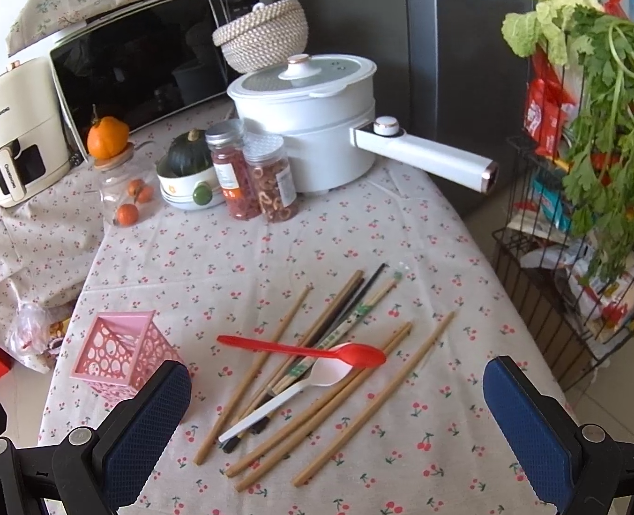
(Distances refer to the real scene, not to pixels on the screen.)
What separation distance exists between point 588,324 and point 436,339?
0.279 meters

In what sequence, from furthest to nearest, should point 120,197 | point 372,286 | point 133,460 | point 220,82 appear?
point 220,82 → point 120,197 → point 372,286 → point 133,460

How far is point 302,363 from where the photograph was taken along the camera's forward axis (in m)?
0.335

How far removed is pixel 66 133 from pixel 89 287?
1.358ft

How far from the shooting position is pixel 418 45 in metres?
0.556

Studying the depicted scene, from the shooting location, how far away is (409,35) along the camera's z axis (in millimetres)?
559

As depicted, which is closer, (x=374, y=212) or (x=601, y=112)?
(x=601, y=112)

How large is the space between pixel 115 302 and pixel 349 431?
37.2cm

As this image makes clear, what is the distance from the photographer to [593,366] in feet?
1.294

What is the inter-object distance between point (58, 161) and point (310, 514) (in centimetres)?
80.3

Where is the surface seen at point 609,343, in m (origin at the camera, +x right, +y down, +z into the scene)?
(0.429, 0.130, 0.364)

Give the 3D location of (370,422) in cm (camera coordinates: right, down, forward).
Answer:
(4.7, 15.0, 28.6)

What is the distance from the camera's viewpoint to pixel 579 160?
23.1 centimetres

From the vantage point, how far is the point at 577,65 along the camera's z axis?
0.246m

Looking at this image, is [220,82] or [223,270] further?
[220,82]

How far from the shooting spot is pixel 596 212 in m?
0.246

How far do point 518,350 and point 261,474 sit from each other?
27.6 centimetres

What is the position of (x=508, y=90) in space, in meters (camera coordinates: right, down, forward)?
(0.489, -0.437, 0.724)

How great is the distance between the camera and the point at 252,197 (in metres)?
0.517

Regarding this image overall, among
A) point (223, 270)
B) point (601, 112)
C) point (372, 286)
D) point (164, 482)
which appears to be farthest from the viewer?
point (223, 270)

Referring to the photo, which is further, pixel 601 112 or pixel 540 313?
pixel 540 313

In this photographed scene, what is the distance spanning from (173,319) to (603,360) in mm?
604

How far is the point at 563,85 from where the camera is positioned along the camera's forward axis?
306mm
